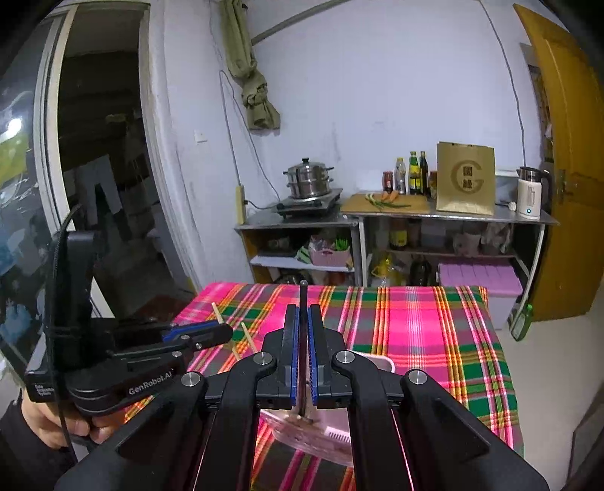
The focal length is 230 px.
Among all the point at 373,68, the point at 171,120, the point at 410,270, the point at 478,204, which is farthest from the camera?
the point at 410,270

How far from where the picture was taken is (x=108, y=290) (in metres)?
2.136

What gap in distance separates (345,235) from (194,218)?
2.586 ft

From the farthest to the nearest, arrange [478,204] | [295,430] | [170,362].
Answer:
[478,204], [295,430], [170,362]

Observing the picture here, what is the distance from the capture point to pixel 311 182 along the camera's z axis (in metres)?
1.227

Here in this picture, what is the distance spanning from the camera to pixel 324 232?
1245mm

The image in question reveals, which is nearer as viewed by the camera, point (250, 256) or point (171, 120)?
point (171, 120)

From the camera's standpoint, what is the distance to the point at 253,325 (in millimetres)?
504

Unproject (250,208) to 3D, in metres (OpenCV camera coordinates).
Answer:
(-0.317, -0.289, 1.451)

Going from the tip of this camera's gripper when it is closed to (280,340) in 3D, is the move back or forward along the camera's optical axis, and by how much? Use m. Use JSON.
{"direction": "back", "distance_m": 0.037}

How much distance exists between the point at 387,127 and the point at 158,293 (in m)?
2.490

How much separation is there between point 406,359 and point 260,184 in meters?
1.418

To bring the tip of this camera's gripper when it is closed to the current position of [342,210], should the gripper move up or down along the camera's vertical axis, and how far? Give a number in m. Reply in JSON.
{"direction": "up", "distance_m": 0.237}

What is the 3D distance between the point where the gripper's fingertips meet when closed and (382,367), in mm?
150

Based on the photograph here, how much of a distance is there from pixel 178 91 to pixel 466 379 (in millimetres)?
1484

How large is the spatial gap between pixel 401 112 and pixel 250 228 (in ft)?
3.746

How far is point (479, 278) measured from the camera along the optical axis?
38.74 inches

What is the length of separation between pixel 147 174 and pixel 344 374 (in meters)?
3.089

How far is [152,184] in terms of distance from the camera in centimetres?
236.6

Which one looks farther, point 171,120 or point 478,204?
point 171,120

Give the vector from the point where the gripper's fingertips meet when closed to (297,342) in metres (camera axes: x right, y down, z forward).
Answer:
(-0.002, -0.001, -0.040)

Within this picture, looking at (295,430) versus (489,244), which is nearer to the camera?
(295,430)

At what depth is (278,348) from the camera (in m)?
0.087

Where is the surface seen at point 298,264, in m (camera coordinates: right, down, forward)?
(-0.011, 0.066, 1.342)

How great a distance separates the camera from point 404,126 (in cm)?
113.2

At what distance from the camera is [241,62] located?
3.496 feet

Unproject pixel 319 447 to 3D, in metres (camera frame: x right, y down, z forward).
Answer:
(0.023, 0.234, 0.207)
